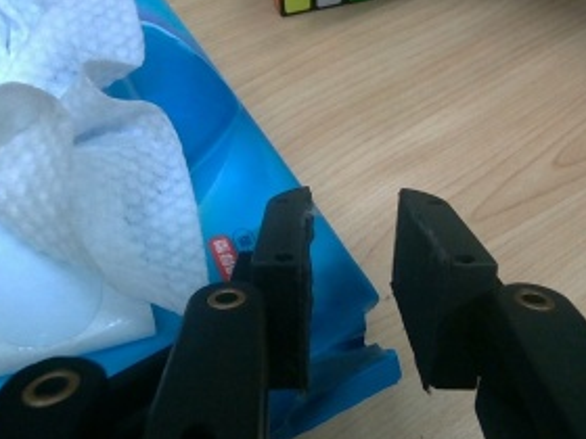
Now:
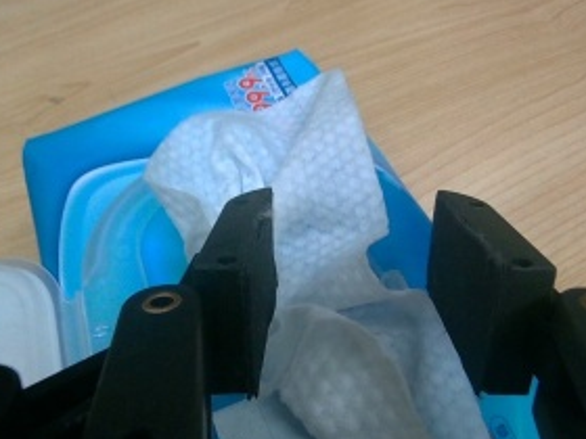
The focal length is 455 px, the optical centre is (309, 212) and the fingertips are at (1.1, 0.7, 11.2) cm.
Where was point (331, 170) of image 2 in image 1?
[92, 15]
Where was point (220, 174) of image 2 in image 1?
out of view
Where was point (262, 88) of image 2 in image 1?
out of view
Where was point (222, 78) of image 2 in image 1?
out of view
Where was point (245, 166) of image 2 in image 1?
[13, 20]
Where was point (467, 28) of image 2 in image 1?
out of view
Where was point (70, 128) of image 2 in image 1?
out of view
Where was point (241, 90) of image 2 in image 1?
out of view
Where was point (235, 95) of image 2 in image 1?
out of view
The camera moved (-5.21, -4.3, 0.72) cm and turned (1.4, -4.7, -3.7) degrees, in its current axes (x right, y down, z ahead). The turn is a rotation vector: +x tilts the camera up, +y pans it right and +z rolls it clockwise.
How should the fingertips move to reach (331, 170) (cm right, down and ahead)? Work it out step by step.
Same point in image 1: (92, 15)
Lens distortion: small
Without the rotation = (92, 15) rotated by (-1.4, 4.7, 3.7) degrees = (150, 23)
Parallax in x = 150 - 331 = -181 px
Pixels from centre = 150 - 309 = -159 px
Depth = (focal length · move right - pixels from centre · move ahead) / parallax = (455 · (-5.21) - (-159) · 0.72) / (-181) = (-2370.55 - (-114.48)) / (-181) = -2256.07 / (-181) = 12.5 cm
Right of the camera = (x - centre x) · depth / focal length = (331 - 309) · 12.5 / 455 = 0.6 cm
Down from the camera = (y - centre y) · depth / focal length = (170 - 212) · 12.5 / 455 = -1.2 cm
Offset = (right, down, depth) - fingertips = (0.6, -1.2, 12.5) - (1.1, 0.7, 11.2) = (-0.5, -1.9, 1.3) cm
Between the fingers? no
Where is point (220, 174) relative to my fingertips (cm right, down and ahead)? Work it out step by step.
Same point in image 1: out of view, so can't triangulate
Depth ≈ 11.9 cm
Right of the camera = (x - centre x) · depth / focal length = (220 - 309) · 11.9 / 455 = -2.3 cm
Down from the camera = (y - centre y) · depth / focal length = (174 - 212) · 11.9 / 455 = -1.0 cm
Offset = (right, down, depth) - fingertips = (-2.3, -1.0, 11.9) - (1.1, 0.7, 11.2) = (-3.4, -1.7, 0.7) cm
Between the fingers? maybe
